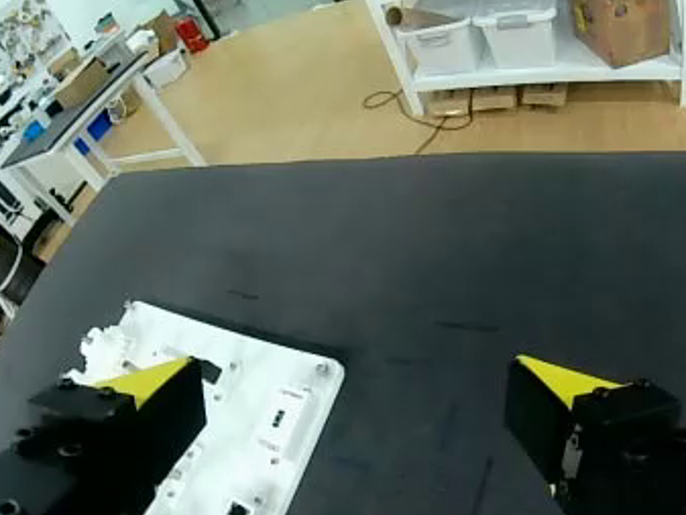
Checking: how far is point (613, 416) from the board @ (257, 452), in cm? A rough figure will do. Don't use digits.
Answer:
twenty-eight centimetres
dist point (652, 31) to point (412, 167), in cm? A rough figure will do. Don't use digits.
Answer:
one hundred twenty-seven centimetres
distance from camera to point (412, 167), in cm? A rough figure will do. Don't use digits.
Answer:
forty-two centimetres
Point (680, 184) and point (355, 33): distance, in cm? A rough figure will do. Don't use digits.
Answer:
two hundred fifty-one centimetres
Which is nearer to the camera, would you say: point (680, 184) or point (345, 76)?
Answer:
point (680, 184)
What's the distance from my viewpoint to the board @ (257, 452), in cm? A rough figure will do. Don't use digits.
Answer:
twenty-nine centimetres
